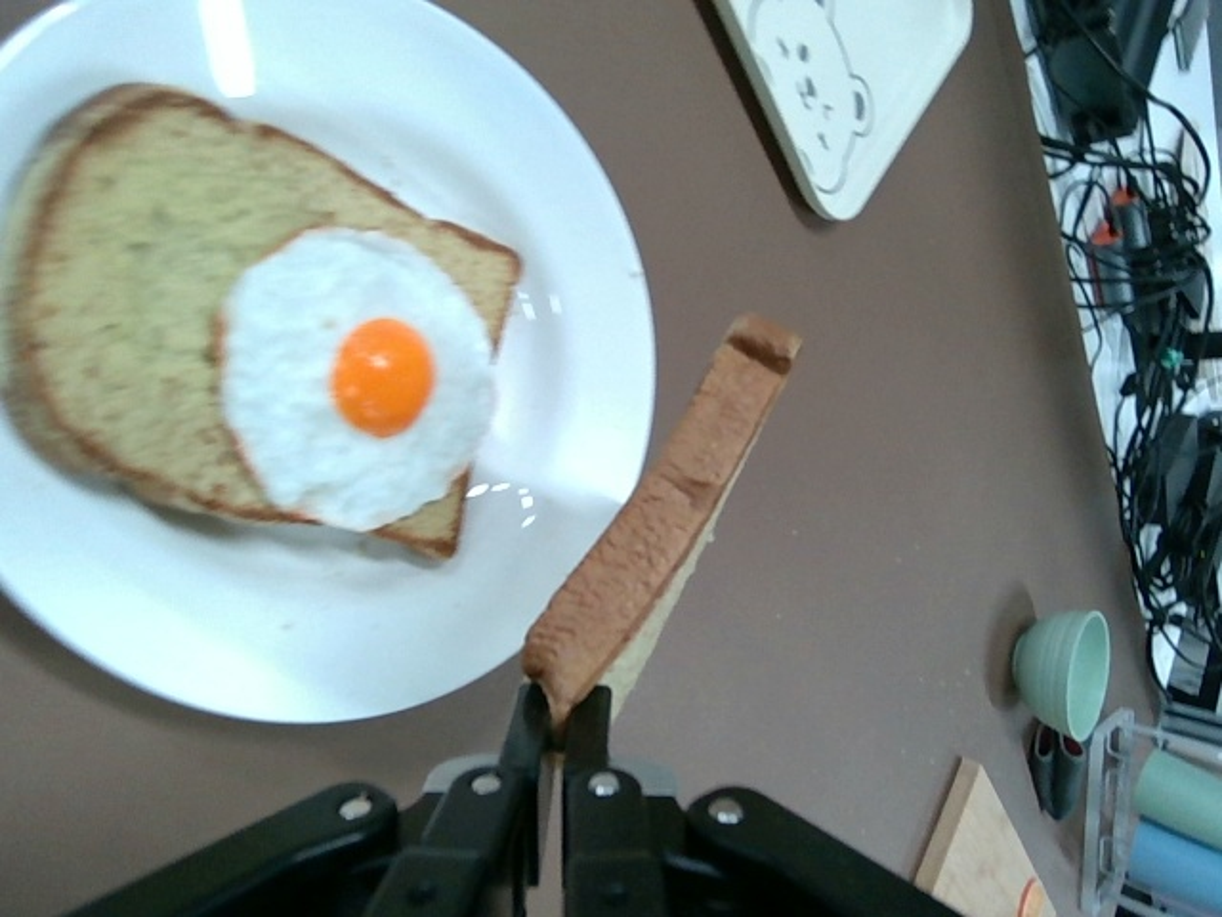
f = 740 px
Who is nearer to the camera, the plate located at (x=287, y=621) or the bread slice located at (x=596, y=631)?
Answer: The bread slice.
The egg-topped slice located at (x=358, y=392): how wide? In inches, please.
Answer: 3.4 in.
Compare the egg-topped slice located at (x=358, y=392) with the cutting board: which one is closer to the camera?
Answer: The egg-topped slice.
